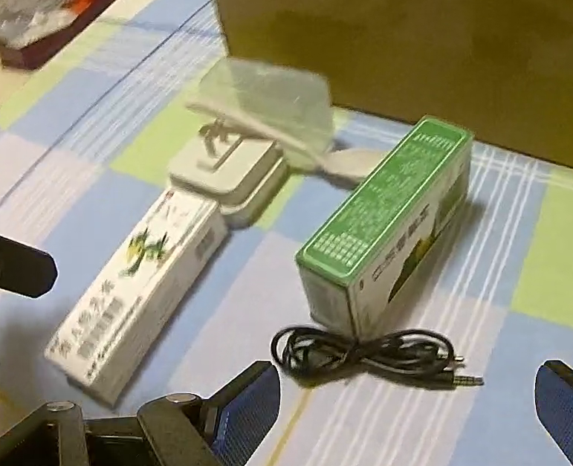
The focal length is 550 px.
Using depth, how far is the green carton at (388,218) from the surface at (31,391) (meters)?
About 0.228 m.
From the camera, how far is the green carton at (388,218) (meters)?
About 0.252 m.
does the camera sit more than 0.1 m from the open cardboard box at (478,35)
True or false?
True.
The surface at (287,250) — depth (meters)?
About 0.324 m.
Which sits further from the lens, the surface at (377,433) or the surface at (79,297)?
The surface at (79,297).
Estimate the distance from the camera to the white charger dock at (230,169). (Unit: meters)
About 0.336 m.
